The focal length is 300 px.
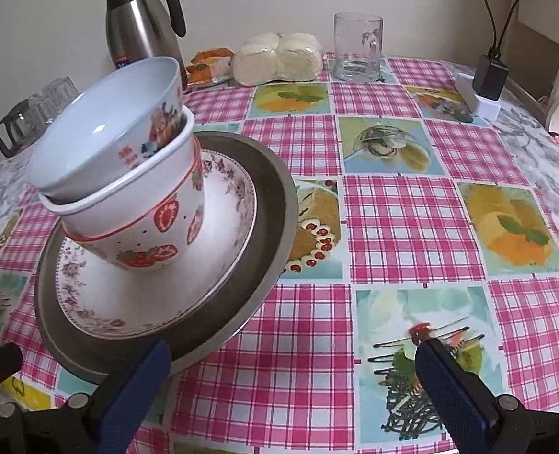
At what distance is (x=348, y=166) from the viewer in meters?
0.306

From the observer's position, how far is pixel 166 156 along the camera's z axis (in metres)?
0.145

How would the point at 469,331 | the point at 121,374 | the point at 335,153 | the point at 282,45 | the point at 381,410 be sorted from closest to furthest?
the point at 121,374 < the point at 381,410 < the point at 469,331 < the point at 335,153 < the point at 282,45

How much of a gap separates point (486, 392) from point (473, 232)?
22.2cm

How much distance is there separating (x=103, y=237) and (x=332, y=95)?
0.379 m

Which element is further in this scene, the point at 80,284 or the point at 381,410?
the point at 80,284

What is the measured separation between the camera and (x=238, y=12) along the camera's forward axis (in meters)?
0.511

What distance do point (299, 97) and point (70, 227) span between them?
0.366 metres

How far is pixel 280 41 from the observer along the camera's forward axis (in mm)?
442

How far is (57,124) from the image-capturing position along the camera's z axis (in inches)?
6.18

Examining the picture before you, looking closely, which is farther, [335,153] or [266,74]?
[266,74]

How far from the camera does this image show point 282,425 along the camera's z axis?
15.6cm

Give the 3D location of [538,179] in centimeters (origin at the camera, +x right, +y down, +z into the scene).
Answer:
(33.9, -7.3, 27.2)

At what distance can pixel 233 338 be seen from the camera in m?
0.201

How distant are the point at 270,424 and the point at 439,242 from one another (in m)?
0.202

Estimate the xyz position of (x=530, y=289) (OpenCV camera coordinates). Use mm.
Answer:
(228, 51, 190)

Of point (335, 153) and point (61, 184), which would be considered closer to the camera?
point (61, 184)

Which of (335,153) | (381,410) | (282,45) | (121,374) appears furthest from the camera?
(282,45)

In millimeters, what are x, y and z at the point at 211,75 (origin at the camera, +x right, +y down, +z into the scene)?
(-123, -273, 468)

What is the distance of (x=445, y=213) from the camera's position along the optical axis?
25.3 cm

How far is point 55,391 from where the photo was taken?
170mm

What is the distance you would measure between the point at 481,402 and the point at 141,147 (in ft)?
0.551

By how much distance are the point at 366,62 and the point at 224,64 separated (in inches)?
9.77
